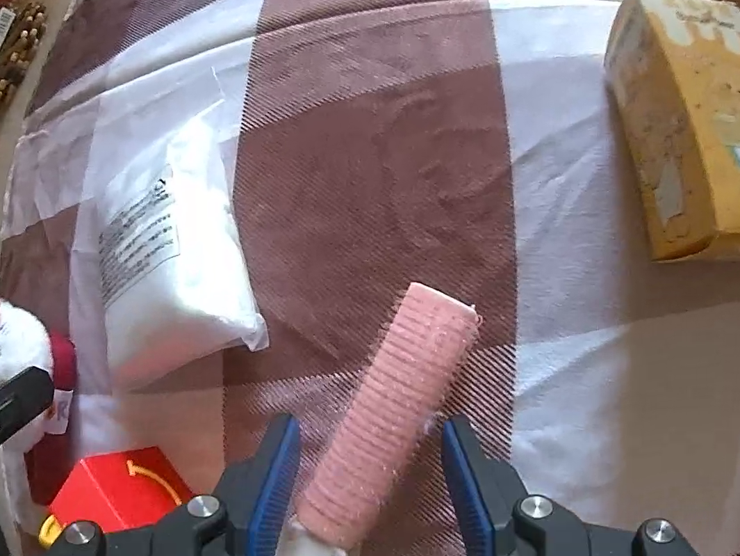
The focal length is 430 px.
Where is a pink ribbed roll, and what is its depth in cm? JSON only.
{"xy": [432, 330], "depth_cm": 11.7}
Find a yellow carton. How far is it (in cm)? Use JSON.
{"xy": [725, 186], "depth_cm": 7.6}
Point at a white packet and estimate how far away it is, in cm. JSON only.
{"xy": [177, 293], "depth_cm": 12.4}
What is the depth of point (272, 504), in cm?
8.6
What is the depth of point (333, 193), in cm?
15.1
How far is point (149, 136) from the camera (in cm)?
18.0
